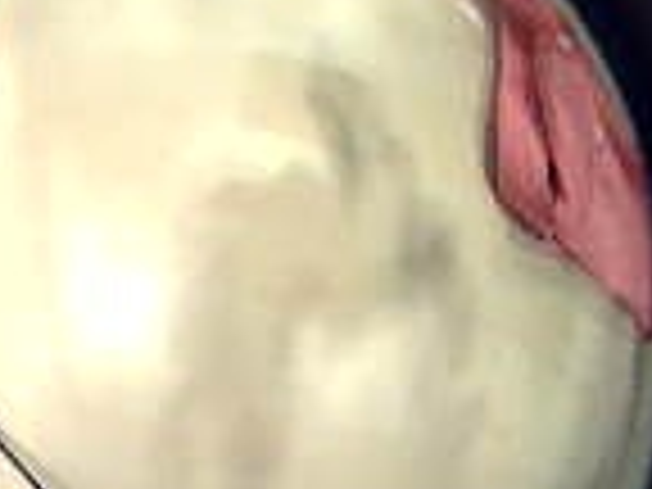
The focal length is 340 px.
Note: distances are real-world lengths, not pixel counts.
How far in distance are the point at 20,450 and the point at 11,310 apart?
0.121 m

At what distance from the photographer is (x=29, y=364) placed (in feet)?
0.518

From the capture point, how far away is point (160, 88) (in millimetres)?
189

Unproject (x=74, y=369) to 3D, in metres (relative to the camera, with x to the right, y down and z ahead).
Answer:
(-0.149, 0.078, 0.167)

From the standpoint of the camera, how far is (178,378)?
0.184m

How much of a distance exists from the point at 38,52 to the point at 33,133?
6.3cm

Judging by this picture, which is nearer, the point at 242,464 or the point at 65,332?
the point at 65,332

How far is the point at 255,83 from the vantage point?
0.660 ft

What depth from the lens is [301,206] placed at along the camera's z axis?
203 mm

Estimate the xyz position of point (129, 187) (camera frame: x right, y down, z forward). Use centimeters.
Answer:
(-10.6, -3.8, 18.1)

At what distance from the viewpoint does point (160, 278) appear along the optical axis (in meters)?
0.183

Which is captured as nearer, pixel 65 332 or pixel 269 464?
pixel 65 332

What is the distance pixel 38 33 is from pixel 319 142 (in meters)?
0.197

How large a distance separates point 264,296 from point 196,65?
138 millimetres

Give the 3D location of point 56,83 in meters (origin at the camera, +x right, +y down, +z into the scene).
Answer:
(-0.147, -0.118, 0.173)

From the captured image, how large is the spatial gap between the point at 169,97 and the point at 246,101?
0.143ft

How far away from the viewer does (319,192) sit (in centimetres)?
20.6

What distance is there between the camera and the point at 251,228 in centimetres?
19.7

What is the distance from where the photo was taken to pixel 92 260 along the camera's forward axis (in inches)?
6.82

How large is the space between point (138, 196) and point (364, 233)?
0.419 feet
